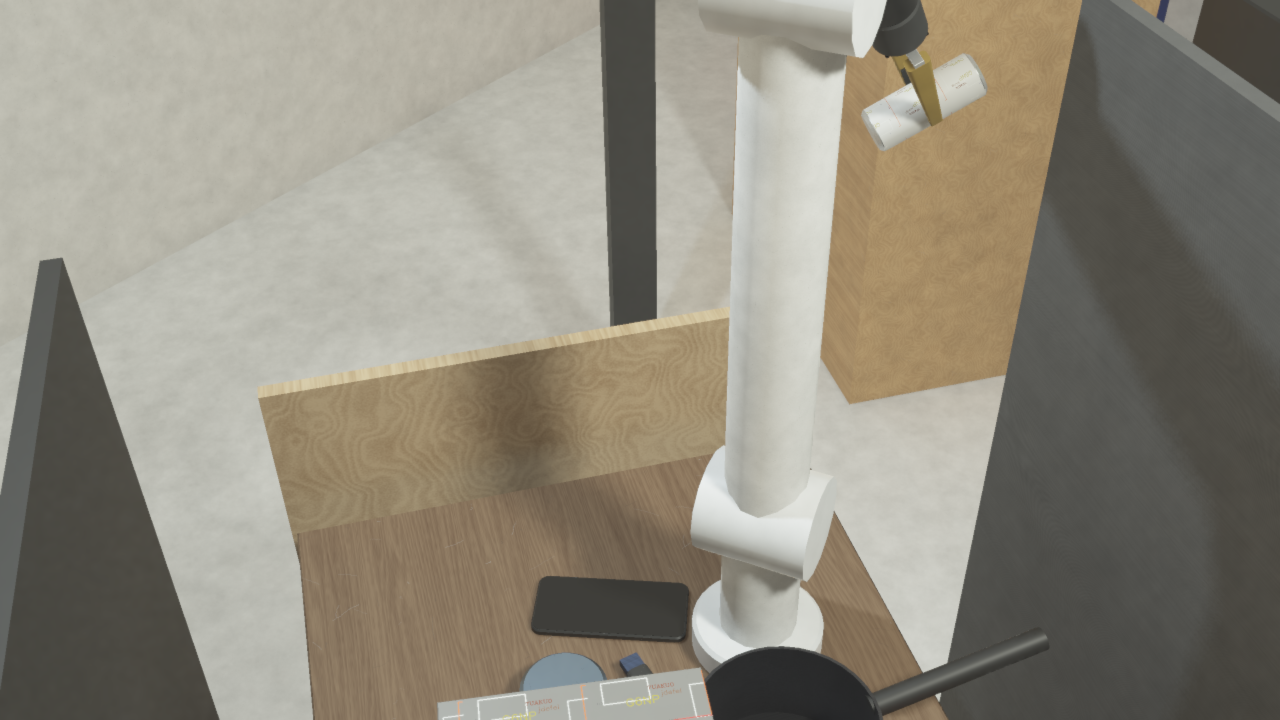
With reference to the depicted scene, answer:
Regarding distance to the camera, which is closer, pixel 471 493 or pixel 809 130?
pixel 809 130

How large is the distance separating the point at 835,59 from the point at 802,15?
0.058 metres

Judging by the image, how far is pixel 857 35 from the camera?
875mm

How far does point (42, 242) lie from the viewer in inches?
124.78

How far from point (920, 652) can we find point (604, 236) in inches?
61.03

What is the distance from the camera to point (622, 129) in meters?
2.481

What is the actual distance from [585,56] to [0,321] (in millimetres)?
2076

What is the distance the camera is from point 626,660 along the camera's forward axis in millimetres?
1301

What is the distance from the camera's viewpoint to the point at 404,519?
1.485m

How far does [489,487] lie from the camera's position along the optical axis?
1.563 m

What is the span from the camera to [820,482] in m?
1.187

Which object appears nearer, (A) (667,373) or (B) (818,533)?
(B) (818,533)

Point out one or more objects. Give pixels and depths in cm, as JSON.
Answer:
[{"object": "can", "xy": [909, 111], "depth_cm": 145.4}]

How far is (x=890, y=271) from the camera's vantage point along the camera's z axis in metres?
2.760

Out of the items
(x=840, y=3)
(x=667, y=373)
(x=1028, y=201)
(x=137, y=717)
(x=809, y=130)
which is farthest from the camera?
(x=1028, y=201)

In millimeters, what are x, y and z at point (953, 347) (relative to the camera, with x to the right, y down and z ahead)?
(704, -28, 2943)

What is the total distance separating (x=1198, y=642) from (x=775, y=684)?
17.58 inches

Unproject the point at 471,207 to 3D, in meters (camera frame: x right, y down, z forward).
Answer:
(-0.471, -0.426, 3.663)
